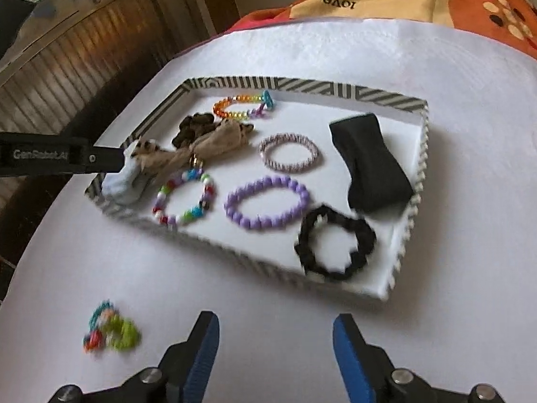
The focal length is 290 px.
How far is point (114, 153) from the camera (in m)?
0.18
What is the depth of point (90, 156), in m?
0.16
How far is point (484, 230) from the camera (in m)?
0.21
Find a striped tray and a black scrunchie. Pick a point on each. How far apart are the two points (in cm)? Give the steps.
Striped tray: at (305, 104), depth: about 33.1 cm
Black scrunchie: at (353, 225), depth: about 22.7 cm
Offset across the image: about 15.9 cm
Depth offset = 33.1 - 22.7 = 10.4 cm
Distance = sqrt(offset across the image^2 + depth offset^2) = sqrt(15.9^2 + 10.4^2) = 19.0 cm
